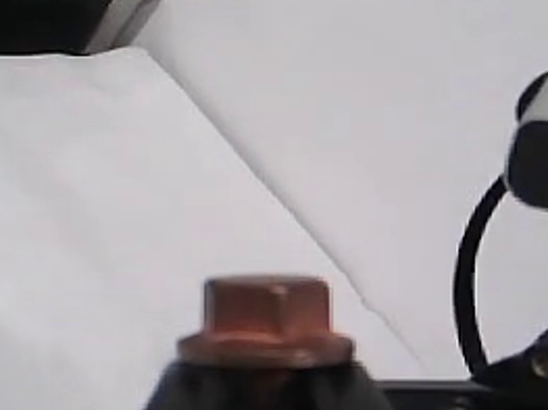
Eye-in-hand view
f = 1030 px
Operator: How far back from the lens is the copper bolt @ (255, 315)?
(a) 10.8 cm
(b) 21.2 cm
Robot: a
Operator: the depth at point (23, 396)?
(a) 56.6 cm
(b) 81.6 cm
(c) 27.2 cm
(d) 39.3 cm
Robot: a
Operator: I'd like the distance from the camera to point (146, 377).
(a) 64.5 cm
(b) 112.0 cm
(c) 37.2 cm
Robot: a
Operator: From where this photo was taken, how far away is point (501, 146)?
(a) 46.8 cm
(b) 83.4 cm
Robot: b
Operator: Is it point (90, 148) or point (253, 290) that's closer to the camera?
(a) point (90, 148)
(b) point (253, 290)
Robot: b
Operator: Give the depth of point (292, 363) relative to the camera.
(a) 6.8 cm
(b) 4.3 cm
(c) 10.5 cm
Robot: c
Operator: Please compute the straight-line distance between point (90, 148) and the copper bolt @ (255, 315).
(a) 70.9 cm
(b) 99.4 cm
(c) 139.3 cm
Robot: a
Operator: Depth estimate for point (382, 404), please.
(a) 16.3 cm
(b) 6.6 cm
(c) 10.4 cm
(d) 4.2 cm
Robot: c
